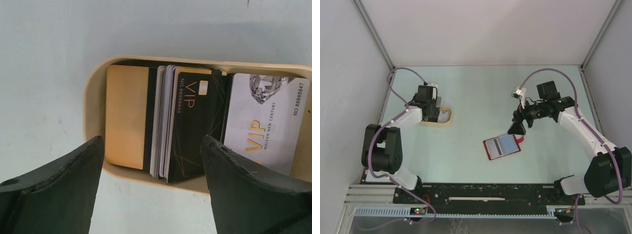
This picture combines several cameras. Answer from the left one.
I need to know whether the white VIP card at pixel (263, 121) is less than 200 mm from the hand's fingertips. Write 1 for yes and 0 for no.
1
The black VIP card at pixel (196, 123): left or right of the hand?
right
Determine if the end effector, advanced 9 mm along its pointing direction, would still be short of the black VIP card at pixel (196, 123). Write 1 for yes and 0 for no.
1
